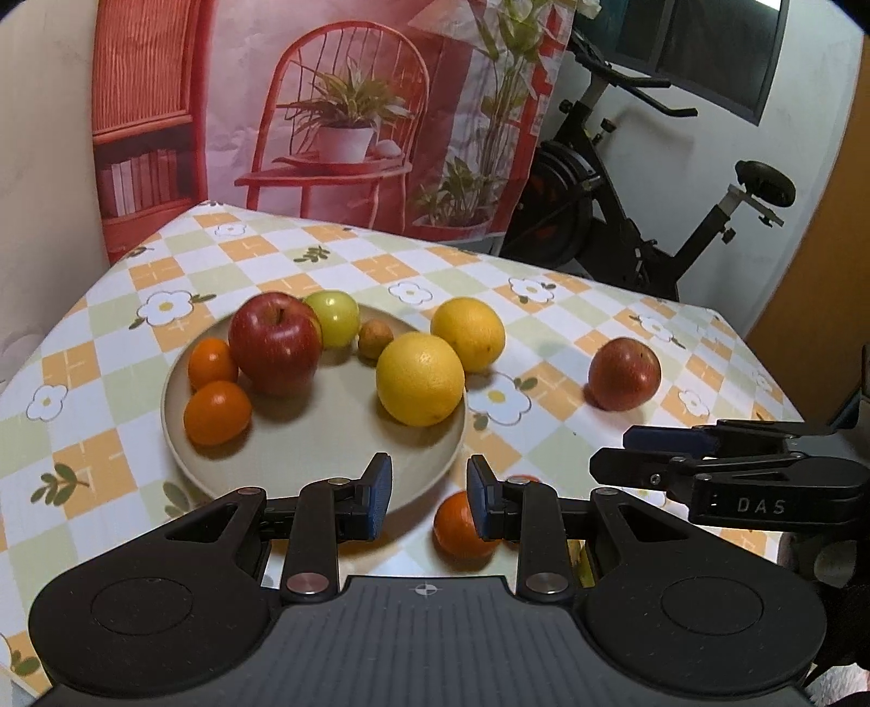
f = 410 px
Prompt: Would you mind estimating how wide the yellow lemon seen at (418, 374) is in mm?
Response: around 54 mm

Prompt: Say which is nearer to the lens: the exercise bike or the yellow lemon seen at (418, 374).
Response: the yellow lemon

